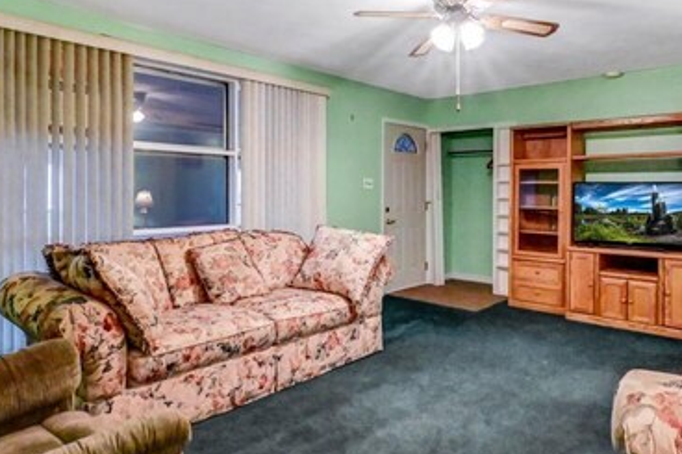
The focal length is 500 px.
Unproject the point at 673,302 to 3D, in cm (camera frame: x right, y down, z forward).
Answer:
(285, 63, 442)

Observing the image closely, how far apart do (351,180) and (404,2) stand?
8.30 feet

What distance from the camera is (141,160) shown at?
3752 millimetres

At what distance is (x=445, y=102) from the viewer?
6.17 metres

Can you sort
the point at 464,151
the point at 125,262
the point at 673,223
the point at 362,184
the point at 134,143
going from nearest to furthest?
the point at 125,262
the point at 134,143
the point at 673,223
the point at 362,184
the point at 464,151

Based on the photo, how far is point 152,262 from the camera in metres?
3.22

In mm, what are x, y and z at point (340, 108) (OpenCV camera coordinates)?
(-17, -1271, 5146)

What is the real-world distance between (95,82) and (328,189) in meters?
2.49

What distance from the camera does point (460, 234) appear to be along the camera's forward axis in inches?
264

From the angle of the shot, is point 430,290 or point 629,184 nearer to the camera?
point 629,184

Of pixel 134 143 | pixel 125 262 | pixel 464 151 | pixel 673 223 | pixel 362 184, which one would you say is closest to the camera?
pixel 125 262

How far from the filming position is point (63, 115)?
3.12 meters

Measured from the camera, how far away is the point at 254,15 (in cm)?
326

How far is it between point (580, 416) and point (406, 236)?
3.46 metres

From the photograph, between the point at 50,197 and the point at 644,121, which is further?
the point at 644,121

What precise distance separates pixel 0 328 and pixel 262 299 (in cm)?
157

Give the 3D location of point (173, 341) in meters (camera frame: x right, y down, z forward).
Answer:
(-0.89, 0.59, 2.68)

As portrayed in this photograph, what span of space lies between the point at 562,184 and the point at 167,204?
3769mm

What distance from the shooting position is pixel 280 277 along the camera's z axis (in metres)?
3.87

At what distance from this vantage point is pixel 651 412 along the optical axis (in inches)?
53.3

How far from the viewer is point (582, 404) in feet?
10.0

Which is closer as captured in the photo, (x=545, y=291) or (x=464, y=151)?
(x=545, y=291)

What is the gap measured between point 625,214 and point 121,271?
14.4 ft
